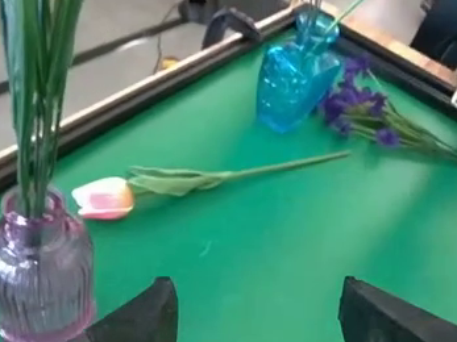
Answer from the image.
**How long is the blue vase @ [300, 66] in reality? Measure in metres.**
0.126 metres.

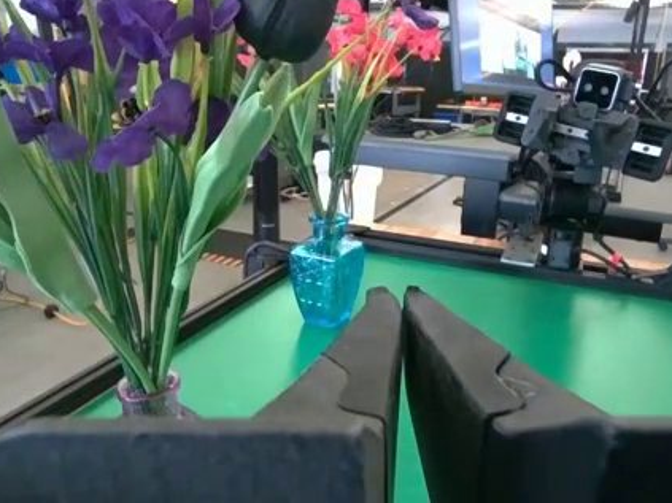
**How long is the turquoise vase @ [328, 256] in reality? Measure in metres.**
0.124 metres.

